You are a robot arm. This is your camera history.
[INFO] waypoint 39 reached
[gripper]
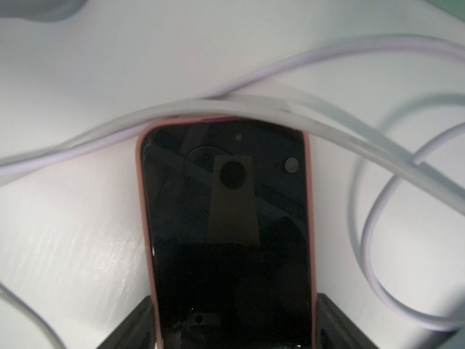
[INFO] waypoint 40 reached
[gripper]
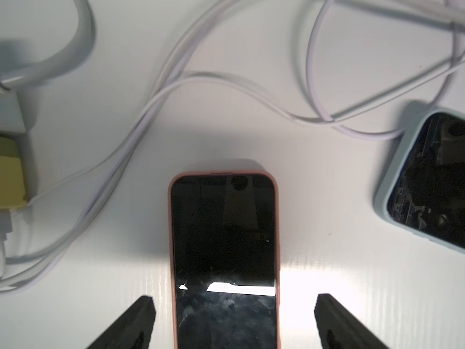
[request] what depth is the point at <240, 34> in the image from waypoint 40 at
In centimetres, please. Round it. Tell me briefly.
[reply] Maybe 13 cm.
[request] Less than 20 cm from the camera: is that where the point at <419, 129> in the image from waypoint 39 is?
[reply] Yes
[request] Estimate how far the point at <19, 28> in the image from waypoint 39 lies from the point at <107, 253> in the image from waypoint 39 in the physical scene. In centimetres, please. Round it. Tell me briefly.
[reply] 10 cm
